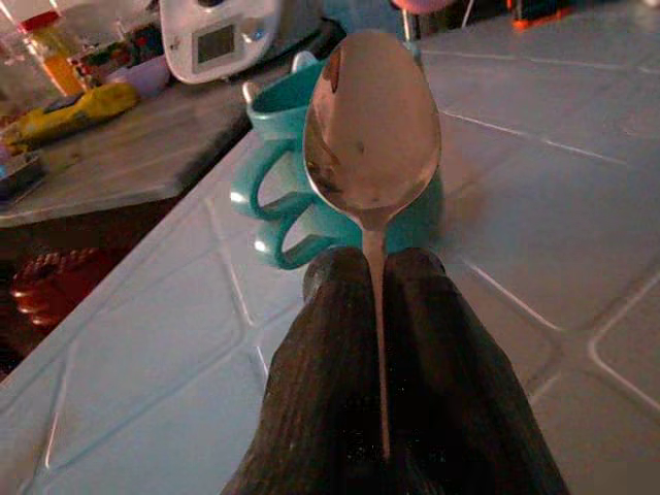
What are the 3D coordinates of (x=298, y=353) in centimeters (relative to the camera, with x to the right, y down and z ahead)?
(-0.5, 1.7, 6.3)

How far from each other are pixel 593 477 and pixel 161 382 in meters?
0.171

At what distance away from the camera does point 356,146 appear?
0.398 feet

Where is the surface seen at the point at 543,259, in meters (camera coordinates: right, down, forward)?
(0.093, 0.008, 0.178)

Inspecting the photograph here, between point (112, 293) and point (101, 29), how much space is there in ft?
3.503

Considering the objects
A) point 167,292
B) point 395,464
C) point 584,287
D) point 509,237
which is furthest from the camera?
point 167,292

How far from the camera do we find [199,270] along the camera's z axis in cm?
26.7

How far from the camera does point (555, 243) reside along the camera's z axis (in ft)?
0.601

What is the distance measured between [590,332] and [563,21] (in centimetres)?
41.6

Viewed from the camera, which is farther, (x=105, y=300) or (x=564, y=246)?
(x=105, y=300)

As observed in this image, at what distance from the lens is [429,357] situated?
0.207ft

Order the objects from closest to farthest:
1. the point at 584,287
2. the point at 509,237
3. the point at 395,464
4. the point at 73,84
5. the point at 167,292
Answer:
the point at 395,464 < the point at 584,287 < the point at 509,237 < the point at 167,292 < the point at 73,84

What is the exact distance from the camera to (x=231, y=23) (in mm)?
738

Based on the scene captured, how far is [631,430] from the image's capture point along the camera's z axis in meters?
0.116

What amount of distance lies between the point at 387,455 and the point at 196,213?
0.312m

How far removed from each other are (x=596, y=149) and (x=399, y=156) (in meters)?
0.172

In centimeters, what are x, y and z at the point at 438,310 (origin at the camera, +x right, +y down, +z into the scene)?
(1.8, 1.2, 6.9)

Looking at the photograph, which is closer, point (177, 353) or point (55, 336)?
point (177, 353)

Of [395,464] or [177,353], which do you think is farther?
[177,353]

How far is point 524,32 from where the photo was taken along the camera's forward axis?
44.9 cm

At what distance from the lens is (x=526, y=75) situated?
0.353 meters

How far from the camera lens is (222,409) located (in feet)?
0.555
